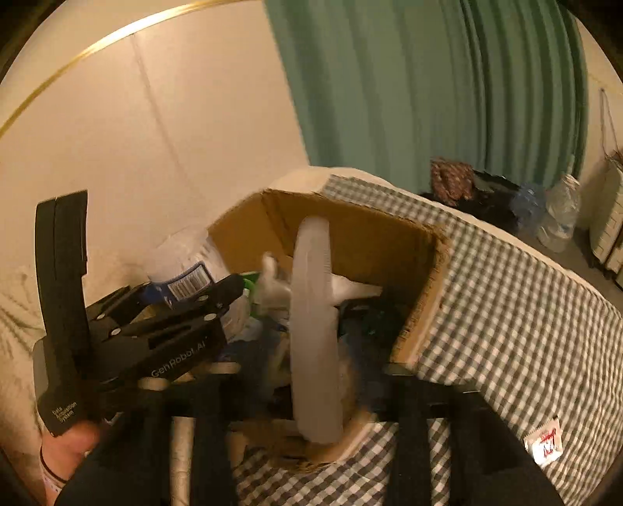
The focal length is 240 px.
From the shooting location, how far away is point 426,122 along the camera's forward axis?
3.181 feet

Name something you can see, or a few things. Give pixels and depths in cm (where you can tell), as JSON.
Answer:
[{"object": "red-and-white sachet", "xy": [543, 444]}, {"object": "white comb", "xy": [315, 343]}, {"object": "tub", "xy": [187, 265], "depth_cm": 15.0}, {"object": "green-checked cloth", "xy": [506, 311], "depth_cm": 23.9}]

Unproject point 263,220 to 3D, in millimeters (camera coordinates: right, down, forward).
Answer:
(-72, -61, 347)

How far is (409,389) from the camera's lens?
0.222ft

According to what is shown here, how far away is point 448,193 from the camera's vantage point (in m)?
1.240

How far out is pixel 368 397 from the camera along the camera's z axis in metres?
0.070

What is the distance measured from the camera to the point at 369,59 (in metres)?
0.606

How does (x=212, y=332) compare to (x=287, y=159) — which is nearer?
(x=212, y=332)

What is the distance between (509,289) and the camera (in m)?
0.255

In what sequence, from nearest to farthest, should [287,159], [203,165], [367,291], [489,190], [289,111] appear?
[367,291]
[203,165]
[289,111]
[287,159]
[489,190]

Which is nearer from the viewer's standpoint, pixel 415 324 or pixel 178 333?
pixel 178 333

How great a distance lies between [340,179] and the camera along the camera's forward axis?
0.523 meters

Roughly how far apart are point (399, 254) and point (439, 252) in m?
0.064

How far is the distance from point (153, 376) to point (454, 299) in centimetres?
33.0

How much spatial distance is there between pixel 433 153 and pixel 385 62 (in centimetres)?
67.1

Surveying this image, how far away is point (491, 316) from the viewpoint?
0.800 ft

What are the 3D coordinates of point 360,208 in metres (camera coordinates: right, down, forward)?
(0.048, -0.052, 0.230)

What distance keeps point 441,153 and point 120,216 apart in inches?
60.86
